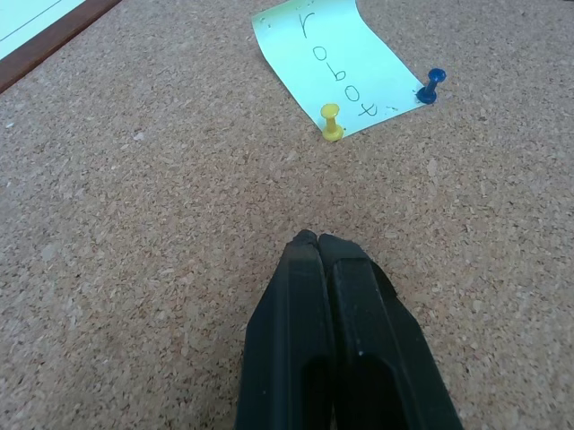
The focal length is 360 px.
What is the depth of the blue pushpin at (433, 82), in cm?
13.3
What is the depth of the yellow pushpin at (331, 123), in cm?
13.6
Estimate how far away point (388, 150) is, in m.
0.129
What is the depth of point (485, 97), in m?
0.144
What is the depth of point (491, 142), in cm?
13.0
